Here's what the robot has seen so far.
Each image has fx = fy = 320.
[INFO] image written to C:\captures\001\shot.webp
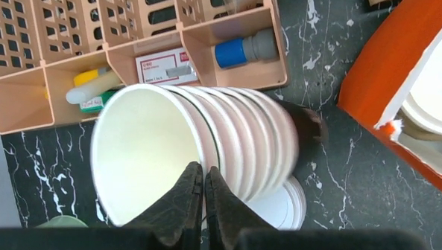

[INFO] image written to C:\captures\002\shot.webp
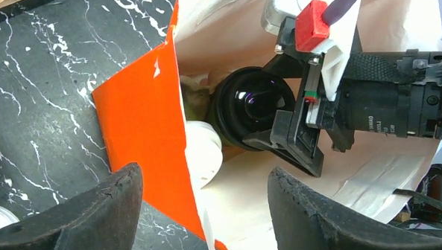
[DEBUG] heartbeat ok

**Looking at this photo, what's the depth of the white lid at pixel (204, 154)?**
30.9 cm

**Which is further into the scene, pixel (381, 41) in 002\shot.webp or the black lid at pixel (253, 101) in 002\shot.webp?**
The black lid at pixel (253, 101) in 002\shot.webp

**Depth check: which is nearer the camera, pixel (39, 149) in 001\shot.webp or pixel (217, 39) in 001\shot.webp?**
Pixel (217, 39) in 001\shot.webp

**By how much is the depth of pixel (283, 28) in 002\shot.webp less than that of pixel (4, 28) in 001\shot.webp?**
21.4 cm

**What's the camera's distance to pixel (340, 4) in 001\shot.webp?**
33.5 cm

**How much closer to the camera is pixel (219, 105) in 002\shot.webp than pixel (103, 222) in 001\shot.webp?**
11.5 cm

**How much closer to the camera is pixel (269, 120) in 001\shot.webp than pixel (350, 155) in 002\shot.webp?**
8.7 cm

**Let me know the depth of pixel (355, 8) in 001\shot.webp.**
33.2 cm

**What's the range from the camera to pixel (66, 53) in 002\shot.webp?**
36.6 cm

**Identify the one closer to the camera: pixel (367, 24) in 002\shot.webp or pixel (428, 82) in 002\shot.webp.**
Pixel (428, 82) in 002\shot.webp

